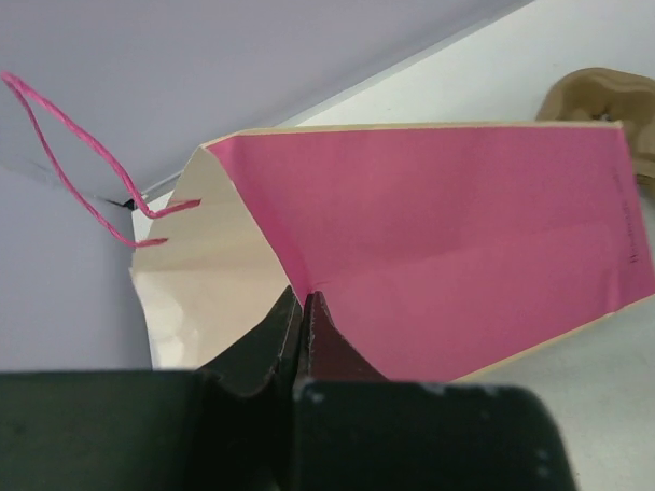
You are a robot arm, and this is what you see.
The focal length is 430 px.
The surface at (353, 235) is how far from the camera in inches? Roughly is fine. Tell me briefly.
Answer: Maybe 6 inches.
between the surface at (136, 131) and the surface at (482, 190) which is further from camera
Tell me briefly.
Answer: Farther: the surface at (136, 131)
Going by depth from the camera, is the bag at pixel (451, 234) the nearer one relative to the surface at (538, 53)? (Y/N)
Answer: Y
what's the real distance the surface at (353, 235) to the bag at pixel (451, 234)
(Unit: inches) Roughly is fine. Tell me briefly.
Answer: Close to 2 inches.
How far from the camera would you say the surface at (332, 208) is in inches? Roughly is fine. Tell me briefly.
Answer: Close to 6 inches.
